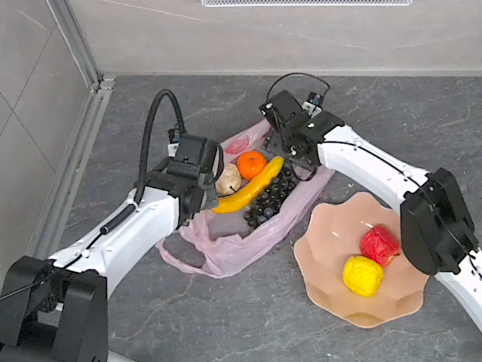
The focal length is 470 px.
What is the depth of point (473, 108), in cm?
116.8
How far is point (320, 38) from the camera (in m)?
1.186
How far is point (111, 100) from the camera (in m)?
1.186
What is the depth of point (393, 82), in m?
1.220
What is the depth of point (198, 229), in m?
0.875
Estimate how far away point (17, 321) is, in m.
0.439
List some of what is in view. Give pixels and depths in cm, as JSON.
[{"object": "yellow fake lemon", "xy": [360, 272], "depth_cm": 83.8}]
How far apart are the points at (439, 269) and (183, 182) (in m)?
0.370
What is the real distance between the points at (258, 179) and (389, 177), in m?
0.389
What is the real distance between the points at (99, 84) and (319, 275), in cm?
77.6
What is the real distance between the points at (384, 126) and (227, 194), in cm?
40.6
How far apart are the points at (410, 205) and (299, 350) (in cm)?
37.1
